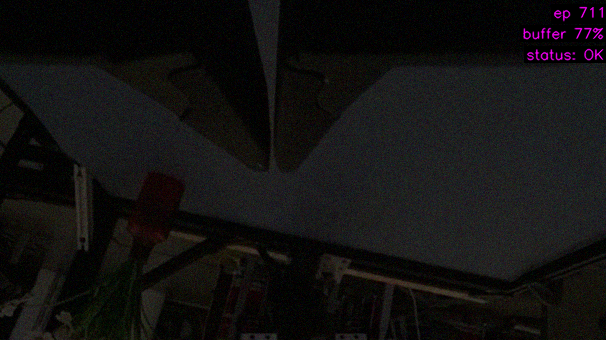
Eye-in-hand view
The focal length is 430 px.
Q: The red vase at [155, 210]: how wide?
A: Approx. 5.6 centimetres.
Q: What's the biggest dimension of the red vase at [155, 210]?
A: Approx. 12.6 centimetres.
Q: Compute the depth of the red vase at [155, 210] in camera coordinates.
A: Approx. 60.6 centimetres.
